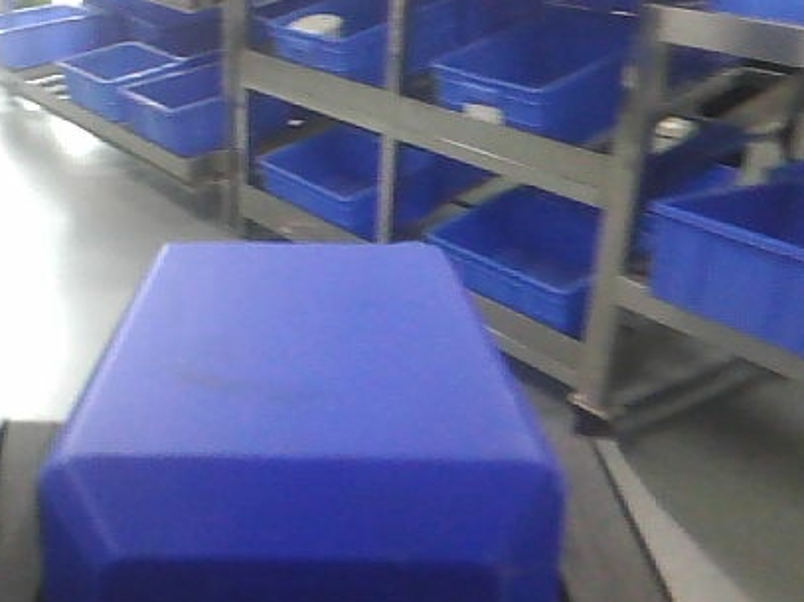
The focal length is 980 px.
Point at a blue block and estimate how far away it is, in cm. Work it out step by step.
Location: (303, 494)
Edge pixels: (42, 519), (559, 525)
Size in the image = √((559 − 42)² + (525 − 519)²) = 517 px
Actual size ≈ 4.2 cm
Distance = focal length × actual size ÷ size in the image = 980 × 4.2 ÷ 517 = 8.0 cm
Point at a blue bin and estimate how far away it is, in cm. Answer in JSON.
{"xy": [803, 267], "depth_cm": 149.7}
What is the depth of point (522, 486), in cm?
7.8
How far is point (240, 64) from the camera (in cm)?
267.1
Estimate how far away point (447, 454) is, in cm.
7.9
